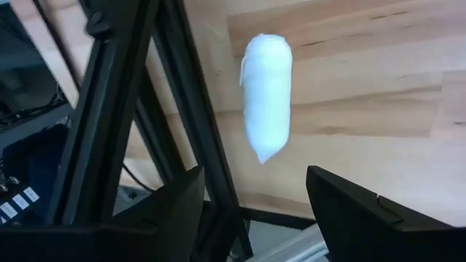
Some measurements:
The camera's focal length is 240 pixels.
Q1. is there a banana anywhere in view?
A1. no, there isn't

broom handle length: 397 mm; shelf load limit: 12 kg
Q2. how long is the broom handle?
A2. 397 mm

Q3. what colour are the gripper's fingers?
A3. black

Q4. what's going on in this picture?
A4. a small, pale, elongated object with a pointed tip lies on a wooden surface, with dark gripper fingers at the bottom edge and a black frame on the left.

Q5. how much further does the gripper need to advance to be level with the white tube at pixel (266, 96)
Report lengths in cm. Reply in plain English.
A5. 4.4 cm or so.

